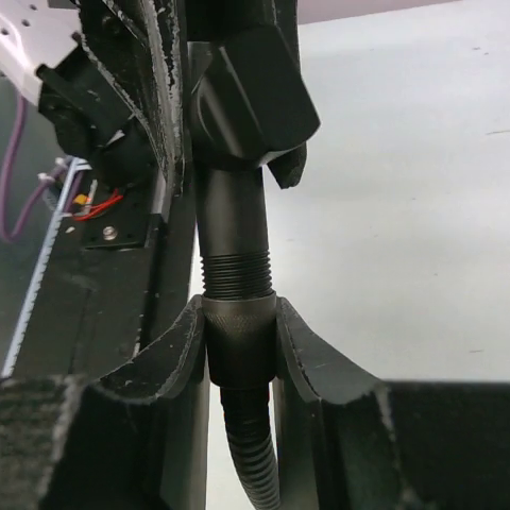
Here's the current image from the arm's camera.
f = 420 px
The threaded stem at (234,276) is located 0.034 m from the end effector's fingertips.
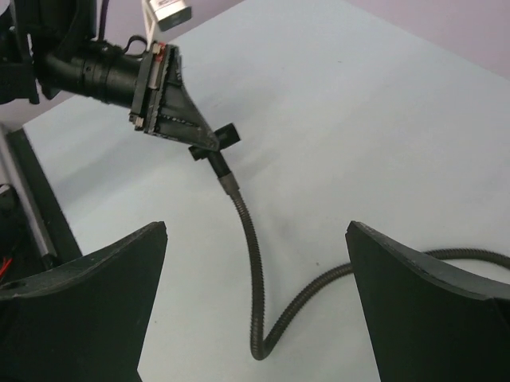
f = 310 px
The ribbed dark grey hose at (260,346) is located 0.242 m from the end effector's fingertips.
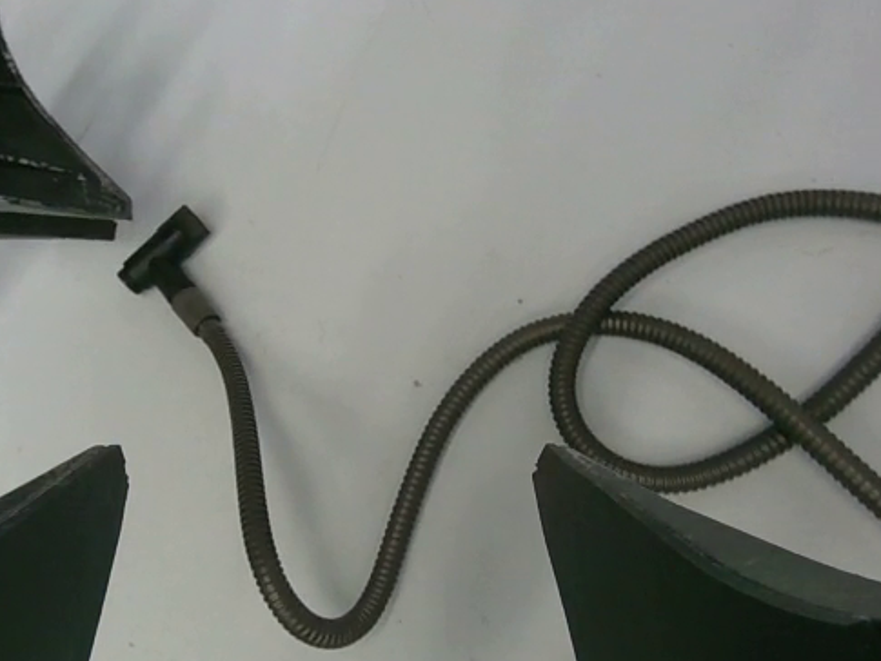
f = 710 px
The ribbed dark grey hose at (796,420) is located 0.261 m from the end effector's fingertips.
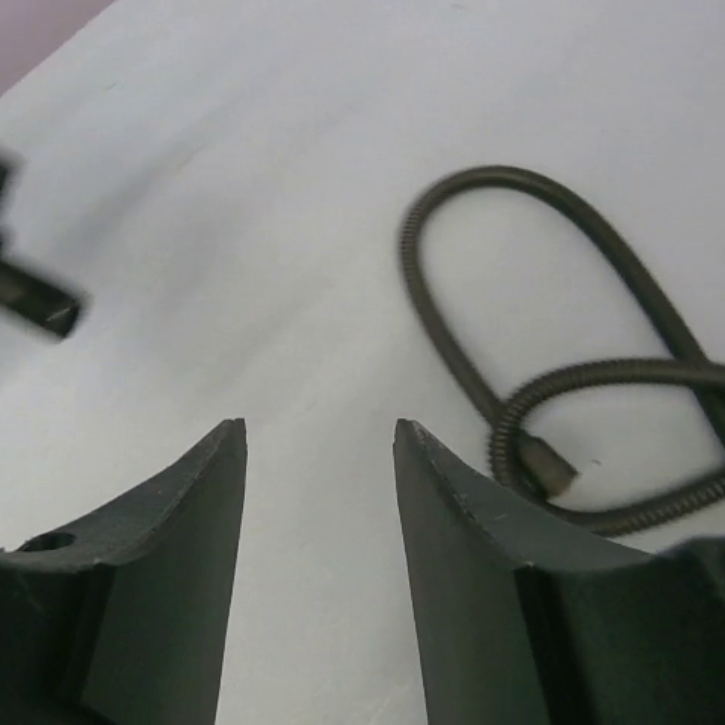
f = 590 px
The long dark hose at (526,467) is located 0.177 m from the end effector's fingertips.
